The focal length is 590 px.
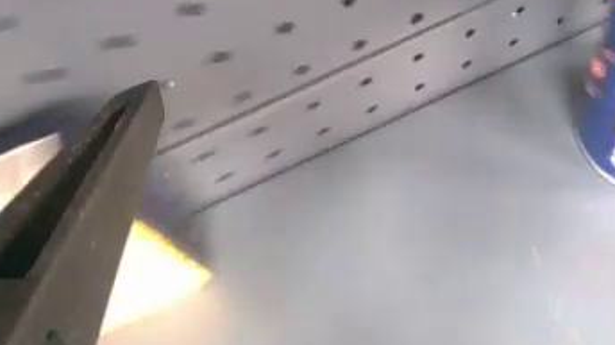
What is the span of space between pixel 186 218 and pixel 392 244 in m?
0.10

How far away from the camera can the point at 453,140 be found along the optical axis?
0.903 ft

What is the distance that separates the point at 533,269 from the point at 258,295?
11.7 cm

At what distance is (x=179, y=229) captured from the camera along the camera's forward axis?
0.28 metres

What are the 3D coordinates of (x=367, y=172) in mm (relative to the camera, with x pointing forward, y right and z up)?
(275, 28, 1)

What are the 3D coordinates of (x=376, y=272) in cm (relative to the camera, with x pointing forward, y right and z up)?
(25.4, 3.0, -4.2)

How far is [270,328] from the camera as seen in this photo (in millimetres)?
252

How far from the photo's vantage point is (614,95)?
0.22 m

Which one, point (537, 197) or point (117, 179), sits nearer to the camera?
point (117, 179)

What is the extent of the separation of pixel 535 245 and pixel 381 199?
6.9 centimetres

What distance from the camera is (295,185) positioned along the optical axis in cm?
28.0

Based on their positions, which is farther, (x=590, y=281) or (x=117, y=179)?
(x=590, y=281)

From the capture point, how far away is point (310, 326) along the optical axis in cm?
24.9

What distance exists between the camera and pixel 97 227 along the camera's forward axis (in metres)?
0.10

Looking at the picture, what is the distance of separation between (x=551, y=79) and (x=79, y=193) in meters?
0.25

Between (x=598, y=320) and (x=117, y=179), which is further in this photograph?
(x=598, y=320)

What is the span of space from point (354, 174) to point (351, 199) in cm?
1.3

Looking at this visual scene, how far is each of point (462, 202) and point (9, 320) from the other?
0.701 ft

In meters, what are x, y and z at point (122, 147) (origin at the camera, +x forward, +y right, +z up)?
(0.107, -0.033, 0.005)

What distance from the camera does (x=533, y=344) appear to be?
0.755 ft

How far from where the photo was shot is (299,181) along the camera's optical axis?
281 millimetres
